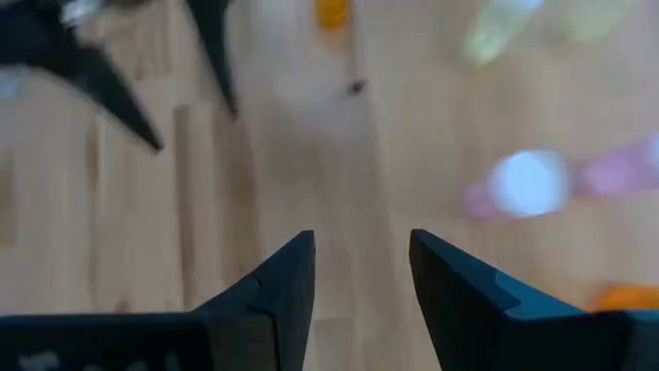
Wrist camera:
For the white cap seen at column 529, row 186 to be deleted by the crop, which half of the frame should be trimmed off, left or right? Right.
Scanning the photo from its left edge to its right, does the centre come after or before the white cap seen at column 529, row 186? Before.
